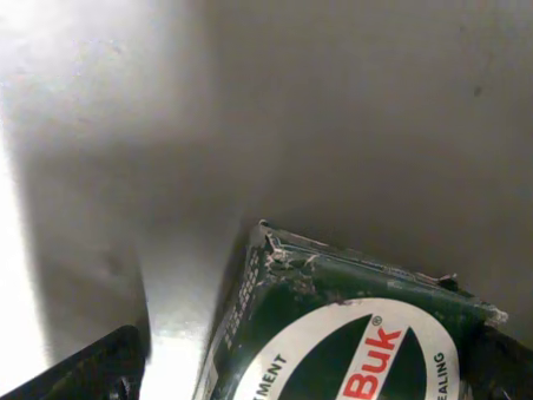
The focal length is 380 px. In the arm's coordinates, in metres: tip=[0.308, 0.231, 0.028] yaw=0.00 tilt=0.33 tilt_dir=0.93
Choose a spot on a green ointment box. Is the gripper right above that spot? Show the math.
Green ointment box: pixel (343, 332)
Going straight down, the gripper lands at: (297, 348)
Offset right in the image ~ 0.006 m
Offset up in the image ~ 0.012 m
Image right, in the arm's axes = (cos(yaw), sin(yaw)) = (cos(0.00), sin(0.00)) = (1.000, 0.000)
Image up, in the arm's axes = (-sin(yaw), cos(yaw)) = (0.000, 1.000)
Move = offset right * image right + offset up * image up = 0.006 * (1.000, 0.000) + 0.012 * (0.000, 1.000) = (0.006, 0.012) m
Goal = tip + move = (0.308, 0.231) + (0.006, 0.012) = (0.314, 0.243) m
Distance to move = sqrt(0.006**2 + 0.012**2) = 0.013 m
Lined up (within 0.02 m)? 0.013 < 0.02, so yes
